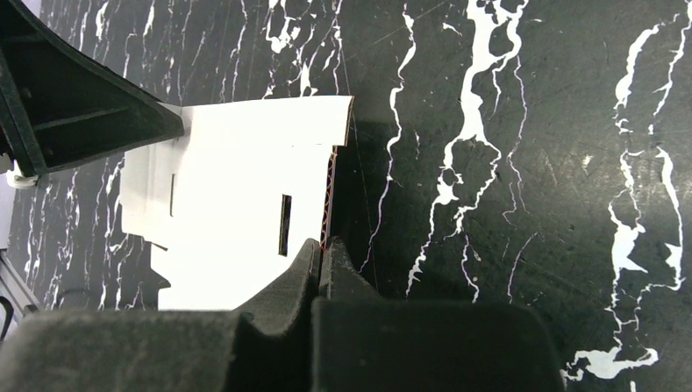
Please report the distance between the lens and point 616,21. No need to be exact. Spell it out.
Answer: one hundred thirty-one millimetres
What's the distance from my viewpoint to point 628,96? No need to be exact. Spell it out.
Answer: one hundred twenty-seven millimetres
Looking at this photo, what's the depth of point 137,110? No need to be exact. Spell it out.
Answer: two hundred twenty-two millimetres
checking depth order, point 349,73 or point 631,292 nearer the camera?
Answer: point 631,292
Compared with point 488,210, is point 162,287 closer to the camera? Write 1 for yes and 0 for no.
Answer: 0
Judging from the image, how far is point 628,96 from point 137,110? No need to be exact. Spell it out.
Answer: two hundred thirty-seven millimetres
